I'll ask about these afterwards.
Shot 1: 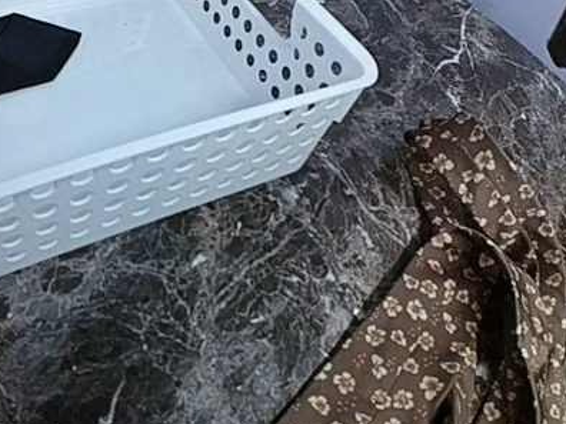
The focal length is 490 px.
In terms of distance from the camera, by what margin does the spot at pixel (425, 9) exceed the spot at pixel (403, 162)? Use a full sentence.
The spot at pixel (425, 9) is farther from the camera than the spot at pixel (403, 162) by 5.7 inches.

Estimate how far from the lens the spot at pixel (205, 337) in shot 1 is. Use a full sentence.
In camera coordinates, the spot at pixel (205, 337) in shot 1 has a depth of 8.5 inches.

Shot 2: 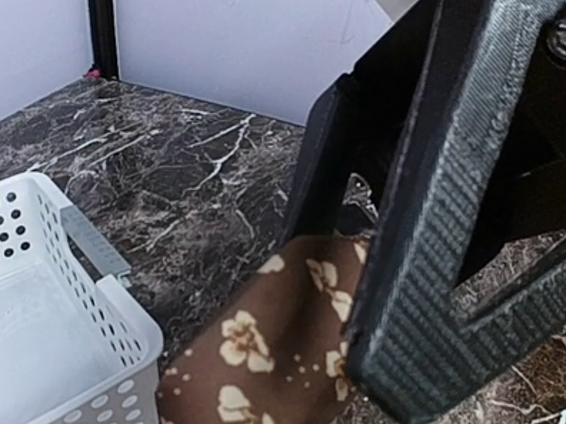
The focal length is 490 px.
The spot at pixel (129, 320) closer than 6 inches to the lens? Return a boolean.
False

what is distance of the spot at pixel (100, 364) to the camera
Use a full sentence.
The camera sees the spot at pixel (100, 364) at a depth of 11.7 inches.

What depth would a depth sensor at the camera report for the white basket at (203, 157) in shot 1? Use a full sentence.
The camera depth at the white basket at (203, 157) in shot 1 is 7.8 inches.

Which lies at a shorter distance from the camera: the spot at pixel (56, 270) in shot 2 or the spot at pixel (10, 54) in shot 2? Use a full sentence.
Weighing the spot at pixel (56, 270) in shot 2 against the spot at pixel (10, 54) in shot 2 for camera distance, the nearer is the spot at pixel (56, 270) in shot 2.

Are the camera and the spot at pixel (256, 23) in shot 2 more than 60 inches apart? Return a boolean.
False

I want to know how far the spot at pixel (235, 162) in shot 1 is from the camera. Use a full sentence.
The spot at pixel (235, 162) in shot 1 appears at a camera distance of 8.7 inches.

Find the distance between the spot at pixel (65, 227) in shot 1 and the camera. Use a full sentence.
The spot at pixel (65, 227) in shot 1 is at a depth of 7.3 inches.

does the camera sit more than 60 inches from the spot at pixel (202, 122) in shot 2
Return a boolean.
False

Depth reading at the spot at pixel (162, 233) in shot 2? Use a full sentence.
The depth of the spot at pixel (162, 233) in shot 2 is 16.3 inches.

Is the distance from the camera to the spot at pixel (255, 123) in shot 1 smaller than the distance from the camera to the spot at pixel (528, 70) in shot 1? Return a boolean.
True

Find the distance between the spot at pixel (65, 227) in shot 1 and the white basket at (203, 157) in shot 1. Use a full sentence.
Measured in 3D, the distance from the spot at pixel (65, 227) in shot 1 to the white basket at (203, 157) in shot 1 is 2.5 inches.

